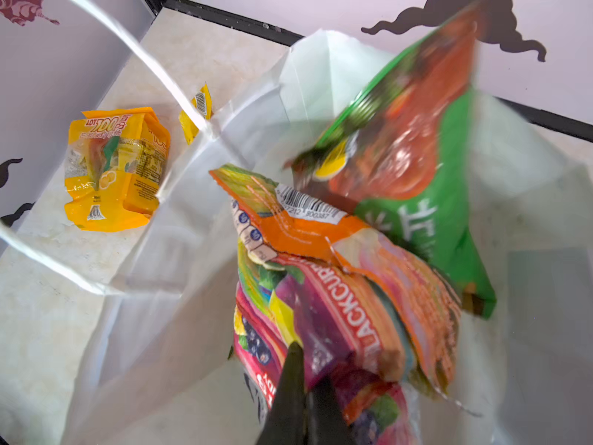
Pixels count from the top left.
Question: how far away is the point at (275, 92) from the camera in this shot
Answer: approximately 12.0 cm

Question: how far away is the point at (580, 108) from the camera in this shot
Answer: approximately 34.4 cm

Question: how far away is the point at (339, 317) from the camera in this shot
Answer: approximately 6.9 cm

